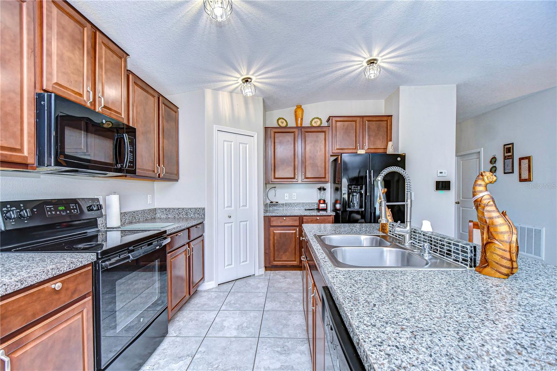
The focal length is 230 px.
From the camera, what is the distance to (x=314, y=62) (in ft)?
7.82

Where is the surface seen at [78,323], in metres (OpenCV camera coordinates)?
(-0.99, 0.68, 1.11)

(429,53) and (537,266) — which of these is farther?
(429,53)

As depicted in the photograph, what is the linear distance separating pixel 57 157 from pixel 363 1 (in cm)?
220

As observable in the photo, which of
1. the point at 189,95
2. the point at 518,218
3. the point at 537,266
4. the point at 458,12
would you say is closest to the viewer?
the point at 537,266

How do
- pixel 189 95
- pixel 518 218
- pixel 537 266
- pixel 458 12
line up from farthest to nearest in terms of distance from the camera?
1. pixel 518 218
2. pixel 189 95
3. pixel 458 12
4. pixel 537 266

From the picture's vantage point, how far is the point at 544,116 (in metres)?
3.18

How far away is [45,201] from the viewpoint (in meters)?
1.49

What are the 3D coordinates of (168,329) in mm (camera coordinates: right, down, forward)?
(-964, 1263, 1977)

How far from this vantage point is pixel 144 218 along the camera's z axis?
2.60 metres

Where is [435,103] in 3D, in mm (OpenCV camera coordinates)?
(2162, -1132, 3098)

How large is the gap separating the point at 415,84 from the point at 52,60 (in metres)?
3.67

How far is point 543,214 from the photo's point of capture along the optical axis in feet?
10.3

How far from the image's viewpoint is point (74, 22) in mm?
1416

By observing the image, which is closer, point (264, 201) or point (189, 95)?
point (189, 95)

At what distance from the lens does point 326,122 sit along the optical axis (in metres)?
3.80

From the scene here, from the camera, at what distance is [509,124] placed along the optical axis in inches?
145

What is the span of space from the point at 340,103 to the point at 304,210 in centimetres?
189

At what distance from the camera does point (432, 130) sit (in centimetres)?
310

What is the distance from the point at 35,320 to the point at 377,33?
2840mm

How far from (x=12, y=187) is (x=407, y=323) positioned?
2152 mm

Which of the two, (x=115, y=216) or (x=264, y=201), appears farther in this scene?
(x=264, y=201)

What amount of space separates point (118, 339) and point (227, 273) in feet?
5.31
